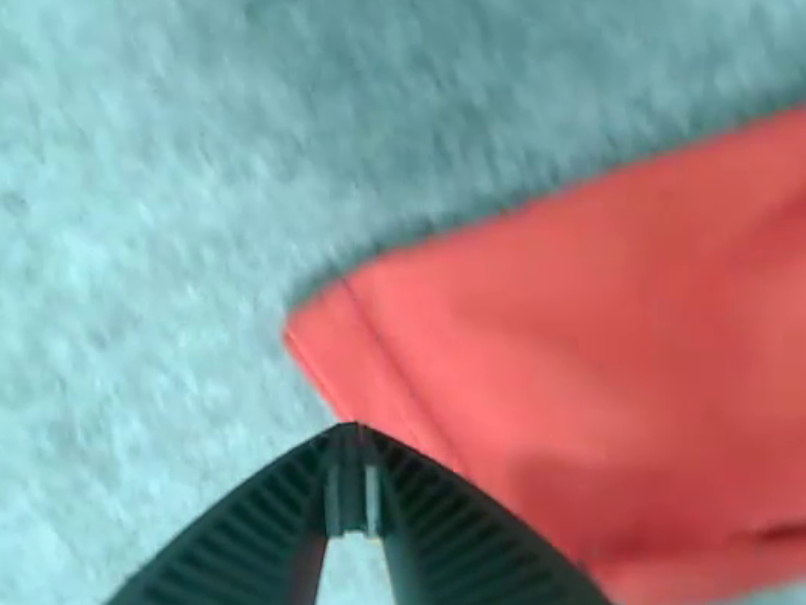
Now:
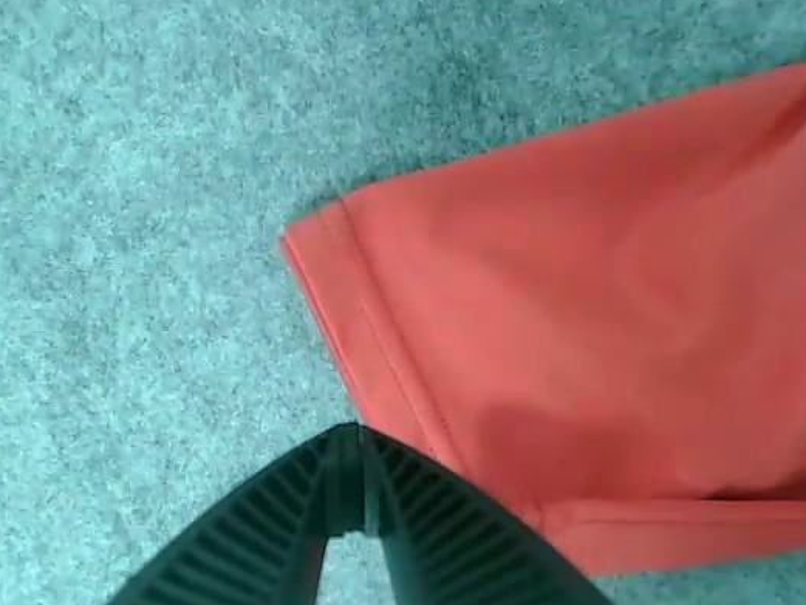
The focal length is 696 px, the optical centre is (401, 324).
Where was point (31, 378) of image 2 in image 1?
[24, 484]
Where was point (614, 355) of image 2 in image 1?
[652, 401]
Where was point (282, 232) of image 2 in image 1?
[280, 312]
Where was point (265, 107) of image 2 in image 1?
[242, 180]
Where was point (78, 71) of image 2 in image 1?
[13, 161]
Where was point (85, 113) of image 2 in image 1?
[30, 206]
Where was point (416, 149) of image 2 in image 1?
[424, 209]
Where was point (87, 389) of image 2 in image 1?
[88, 488]
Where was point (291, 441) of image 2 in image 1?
hidden
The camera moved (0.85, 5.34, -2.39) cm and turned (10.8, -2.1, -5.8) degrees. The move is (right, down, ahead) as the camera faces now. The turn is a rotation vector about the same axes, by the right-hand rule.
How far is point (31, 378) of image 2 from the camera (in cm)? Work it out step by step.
Same point in image 1: (24, 484)
Lens distortion: small
With the camera's turn undone = (24, 484) rotated by (-10.8, 2.1, 5.8) degrees = (14, 585)
Shift in y = 585 - 378 = 207 px
Pixels from centre = 585 - 324 = 261 px
Depth = (focal length * move down - pixels from centre * move ahead) / shift = (696 * 5.34 - 261 * (-2.39)) / 207 = (3716.64 - (-623.79)) / 207 = 4340.43 / 207 = 21.0 cm
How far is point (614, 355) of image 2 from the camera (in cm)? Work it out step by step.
Same point in image 1: (652, 401)
Lens distortion: small
With the camera's turn undone = (652, 401) rotated by (-10.8, 2.1, 5.8) degrees = (677, 569)
Shift in y = 569 - 355 = 214 px
Pixels from centre = 569 - 324 = 245 px
Depth = (focal length * move down - pixels from centre * move ahead) / shift = (696 * 5.34 - 245 * (-2.39)) / 214 = (3716.64 - (-585.55)) / 214 = 4302.19 / 214 = 20.1 cm
